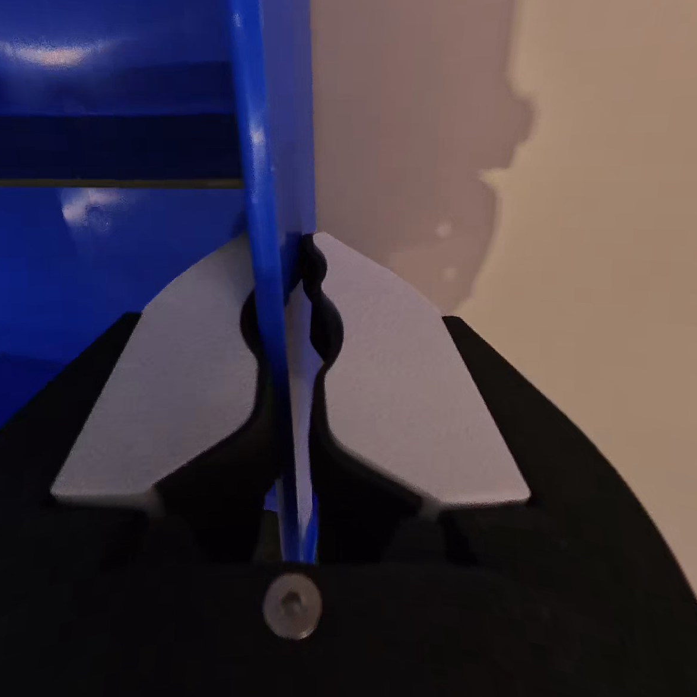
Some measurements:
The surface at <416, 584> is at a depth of 56 millimetres.
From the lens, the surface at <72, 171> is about 111 millimetres away.
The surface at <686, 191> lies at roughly 157 millimetres from the camera.
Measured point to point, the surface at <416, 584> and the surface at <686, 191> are 160 millimetres apart.
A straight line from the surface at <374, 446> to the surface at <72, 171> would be 103 millimetres long.
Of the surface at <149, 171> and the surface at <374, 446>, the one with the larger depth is the surface at <149, 171>.
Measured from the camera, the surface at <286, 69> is 85 millimetres away.
